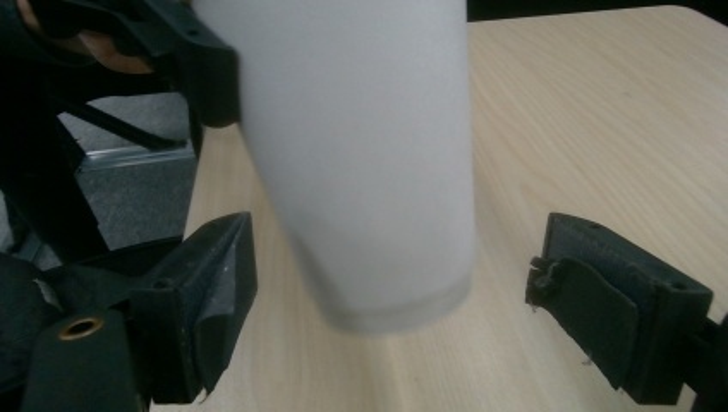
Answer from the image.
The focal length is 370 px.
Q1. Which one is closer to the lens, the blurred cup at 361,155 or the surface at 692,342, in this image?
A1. the surface at 692,342

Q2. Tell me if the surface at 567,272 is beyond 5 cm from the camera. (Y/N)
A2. Y

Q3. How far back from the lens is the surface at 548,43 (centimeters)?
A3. 41.2 cm

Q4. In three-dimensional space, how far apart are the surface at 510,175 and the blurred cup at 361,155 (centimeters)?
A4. 20.2 cm

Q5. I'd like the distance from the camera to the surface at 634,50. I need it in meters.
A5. 0.396 m

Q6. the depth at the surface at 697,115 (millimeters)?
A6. 320 mm

